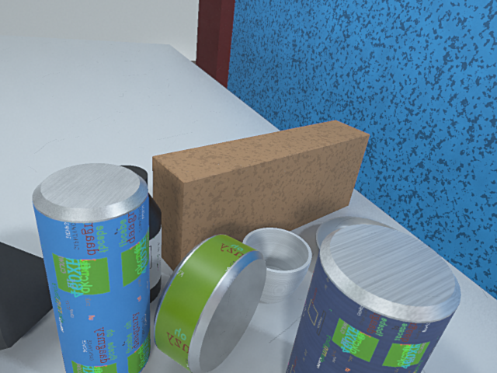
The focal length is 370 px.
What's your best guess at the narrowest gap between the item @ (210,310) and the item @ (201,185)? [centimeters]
About 4 cm.

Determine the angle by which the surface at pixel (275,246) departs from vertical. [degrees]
About 10 deg.

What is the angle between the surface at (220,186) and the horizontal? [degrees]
About 90 deg.

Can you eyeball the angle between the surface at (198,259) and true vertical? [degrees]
About 73 deg.

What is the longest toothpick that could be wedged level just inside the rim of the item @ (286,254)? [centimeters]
About 5 cm.

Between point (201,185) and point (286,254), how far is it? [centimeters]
About 10 cm.

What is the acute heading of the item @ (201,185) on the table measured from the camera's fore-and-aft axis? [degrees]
About 46 deg.

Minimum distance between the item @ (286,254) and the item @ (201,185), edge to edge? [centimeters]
About 2 cm.

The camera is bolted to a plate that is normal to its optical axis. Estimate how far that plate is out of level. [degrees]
About 61 deg.

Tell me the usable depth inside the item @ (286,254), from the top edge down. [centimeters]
About 4 cm.

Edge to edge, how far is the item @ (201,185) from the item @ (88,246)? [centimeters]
About 6 cm.

